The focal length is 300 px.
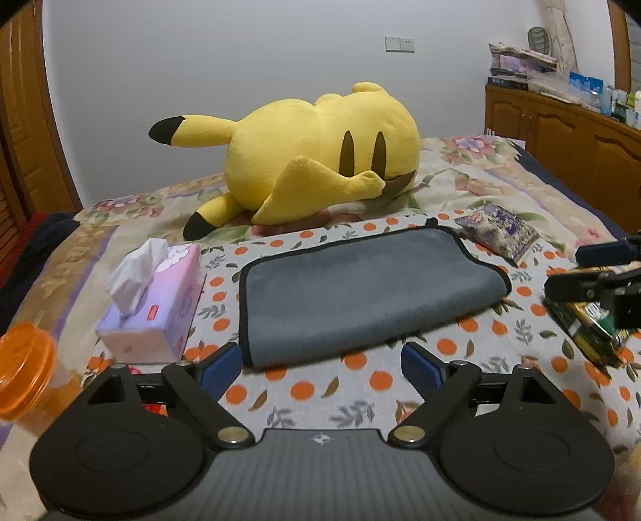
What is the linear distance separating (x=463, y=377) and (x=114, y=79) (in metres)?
1.813

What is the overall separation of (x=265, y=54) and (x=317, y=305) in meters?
1.442

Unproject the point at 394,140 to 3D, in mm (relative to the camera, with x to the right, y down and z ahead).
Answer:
(128, -248, 490)

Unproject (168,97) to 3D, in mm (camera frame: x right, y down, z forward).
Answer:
(-791, -918, 1169)

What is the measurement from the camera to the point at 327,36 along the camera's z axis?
3.755 ft

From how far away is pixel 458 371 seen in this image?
0.093 metres

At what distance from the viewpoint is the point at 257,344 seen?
261mm

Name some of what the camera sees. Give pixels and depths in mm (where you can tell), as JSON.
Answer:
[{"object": "orange-lidded jar", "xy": [24, 369]}, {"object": "yellow plush toy", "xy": [317, 160]}, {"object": "pink tissue box", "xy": [156, 305], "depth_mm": 268}, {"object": "grey towel", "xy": [361, 296], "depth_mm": 318}]

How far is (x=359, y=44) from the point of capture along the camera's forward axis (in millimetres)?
1193

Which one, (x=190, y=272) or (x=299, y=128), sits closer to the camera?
(x=190, y=272)

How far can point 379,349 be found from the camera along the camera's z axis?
0.278m

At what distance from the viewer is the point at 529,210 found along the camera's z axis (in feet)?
1.675

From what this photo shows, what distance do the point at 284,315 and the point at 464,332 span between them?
187mm

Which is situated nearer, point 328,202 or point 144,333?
point 144,333

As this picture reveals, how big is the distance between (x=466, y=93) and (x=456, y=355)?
182.1 centimetres

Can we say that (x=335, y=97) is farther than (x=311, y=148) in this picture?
Yes

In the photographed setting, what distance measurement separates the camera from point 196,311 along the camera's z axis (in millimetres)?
343

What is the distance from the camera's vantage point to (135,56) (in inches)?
38.07
